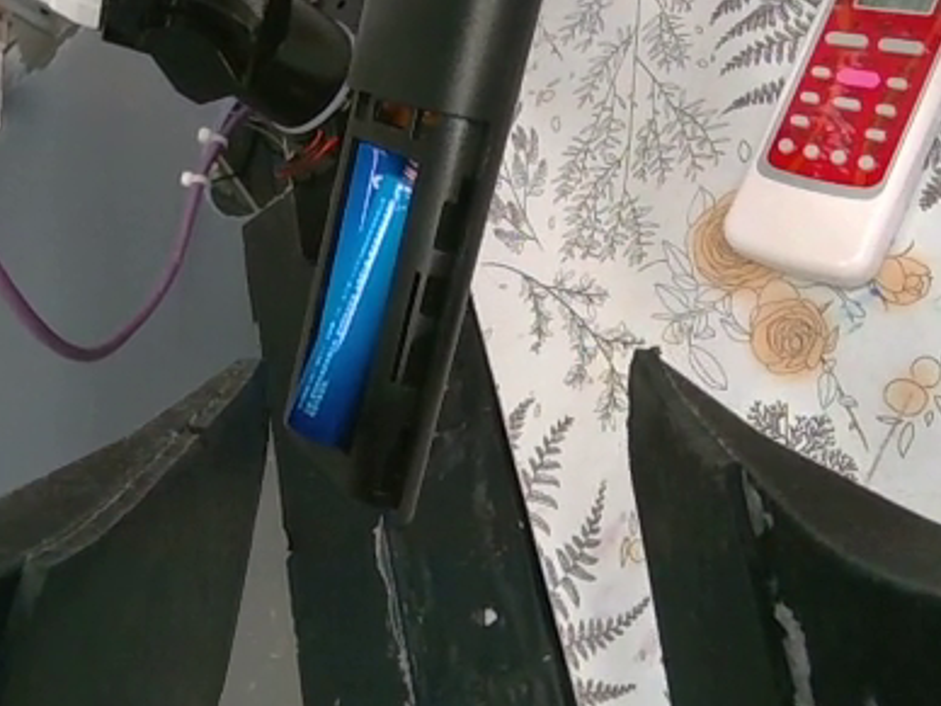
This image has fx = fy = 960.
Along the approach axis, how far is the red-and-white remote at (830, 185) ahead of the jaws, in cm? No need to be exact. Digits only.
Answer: 14
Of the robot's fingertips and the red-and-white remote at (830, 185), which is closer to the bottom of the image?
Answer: the robot's fingertips
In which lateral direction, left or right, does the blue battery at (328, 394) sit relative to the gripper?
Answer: left
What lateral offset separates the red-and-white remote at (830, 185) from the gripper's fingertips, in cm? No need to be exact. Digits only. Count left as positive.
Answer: -12
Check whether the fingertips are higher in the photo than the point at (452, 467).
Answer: yes
